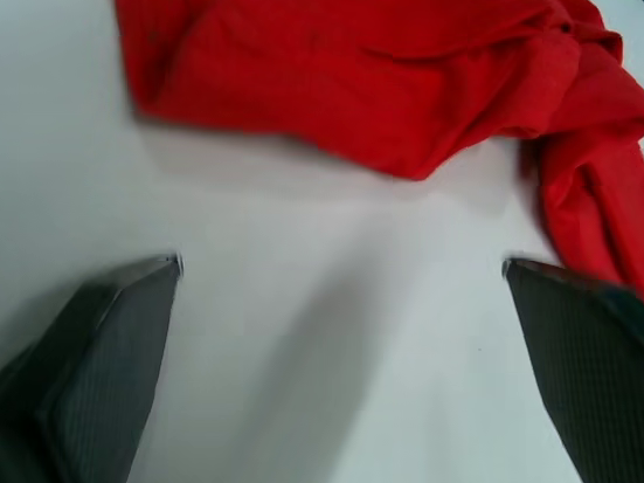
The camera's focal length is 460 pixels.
Checking: how far is point (x=272, y=152) from my camera right now? Round it.
13 centimetres
Figure out the depth difference between point (x=327, y=466) and the closer point (x=129, y=310)
Round it.
3 centimetres
How far is point (x=464, y=33) from me, looking through this camera? Round it.
16 centimetres
Camera-to-point (x=274, y=367) range? Round it.
11 centimetres
Determine the distance from point (x=272, y=152) to point (x=274, y=367). Round it.
6 centimetres
